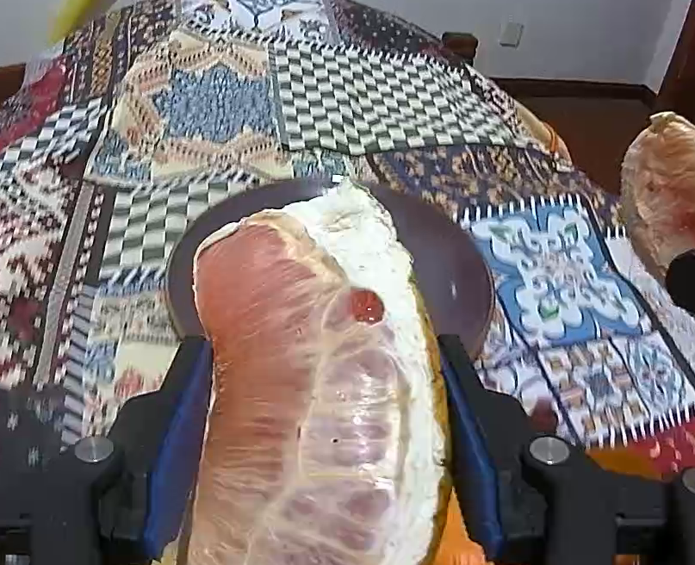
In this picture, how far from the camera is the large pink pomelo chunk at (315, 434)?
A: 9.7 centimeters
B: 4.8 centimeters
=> A: 9.7 centimeters
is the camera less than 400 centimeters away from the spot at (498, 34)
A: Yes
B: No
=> A: Yes
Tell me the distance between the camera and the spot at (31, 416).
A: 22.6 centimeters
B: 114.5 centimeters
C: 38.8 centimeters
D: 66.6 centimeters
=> A: 22.6 centimeters
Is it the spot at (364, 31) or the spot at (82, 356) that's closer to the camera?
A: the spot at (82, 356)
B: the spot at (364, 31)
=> A: the spot at (82, 356)
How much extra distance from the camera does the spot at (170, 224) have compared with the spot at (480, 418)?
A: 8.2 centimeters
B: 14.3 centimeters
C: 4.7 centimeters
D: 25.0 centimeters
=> D: 25.0 centimeters
